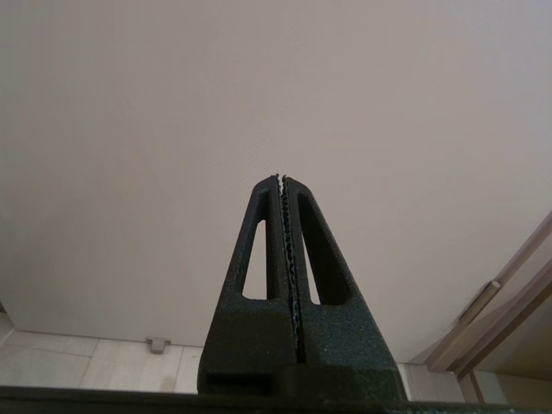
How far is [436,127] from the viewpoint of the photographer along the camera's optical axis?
18.57 inches

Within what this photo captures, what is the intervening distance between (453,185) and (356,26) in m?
0.264

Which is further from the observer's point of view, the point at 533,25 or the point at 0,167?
the point at 0,167

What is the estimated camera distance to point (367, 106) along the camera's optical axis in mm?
451

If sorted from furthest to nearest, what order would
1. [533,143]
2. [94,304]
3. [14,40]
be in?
[94,304], [533,143], [14,40]

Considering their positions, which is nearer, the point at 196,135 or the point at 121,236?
the point at 196,135

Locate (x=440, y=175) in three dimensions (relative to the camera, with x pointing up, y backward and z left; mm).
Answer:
(42, -518, -221)

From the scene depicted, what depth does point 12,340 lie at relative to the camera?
760mm

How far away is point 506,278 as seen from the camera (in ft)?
2.138

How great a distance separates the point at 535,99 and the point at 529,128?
0.127 feet

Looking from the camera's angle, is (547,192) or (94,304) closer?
(547,192)

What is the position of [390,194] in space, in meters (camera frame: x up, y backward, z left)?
(0.018, -0.537, -0.160)

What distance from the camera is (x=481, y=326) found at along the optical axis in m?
0.740

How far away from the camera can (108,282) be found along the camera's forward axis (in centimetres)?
66.1

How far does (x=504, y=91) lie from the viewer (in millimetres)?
444

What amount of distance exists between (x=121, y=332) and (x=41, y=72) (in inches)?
22.17

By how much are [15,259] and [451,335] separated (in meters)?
0.851

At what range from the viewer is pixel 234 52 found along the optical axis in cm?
40.7

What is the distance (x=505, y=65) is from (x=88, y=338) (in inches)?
34.86

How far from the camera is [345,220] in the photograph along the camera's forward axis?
56.8 centimetres

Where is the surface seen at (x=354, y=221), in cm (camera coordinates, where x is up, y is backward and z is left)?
(-2.1, -57.0, -11.7)

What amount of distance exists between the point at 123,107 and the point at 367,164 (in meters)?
0.323

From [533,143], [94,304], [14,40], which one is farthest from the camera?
[94,304]
